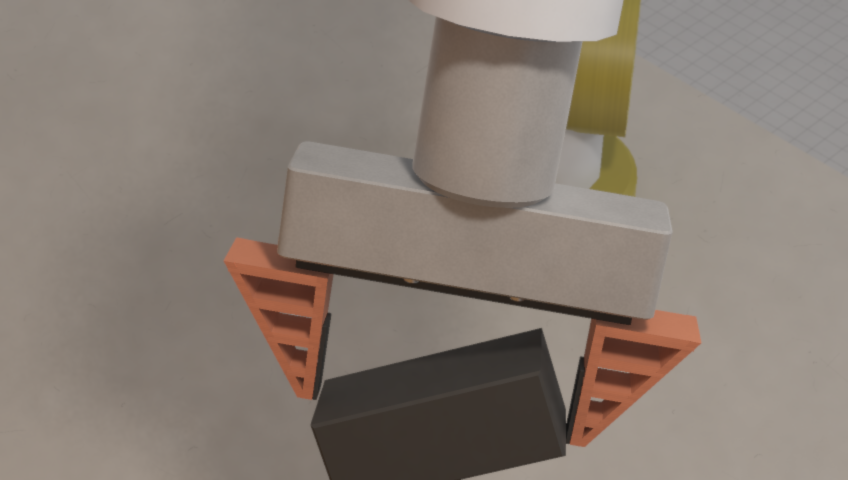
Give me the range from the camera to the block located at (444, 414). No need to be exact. 0.52 m
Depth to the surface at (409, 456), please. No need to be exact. 0.53 m
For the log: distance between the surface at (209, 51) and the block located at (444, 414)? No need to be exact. 0.69 m
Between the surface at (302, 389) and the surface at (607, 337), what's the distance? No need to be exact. 0.10 m
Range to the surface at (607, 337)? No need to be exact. 0.54 m
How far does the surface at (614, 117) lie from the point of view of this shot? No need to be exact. 0.94 m
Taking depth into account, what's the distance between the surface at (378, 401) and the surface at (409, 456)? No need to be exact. 0.02 m
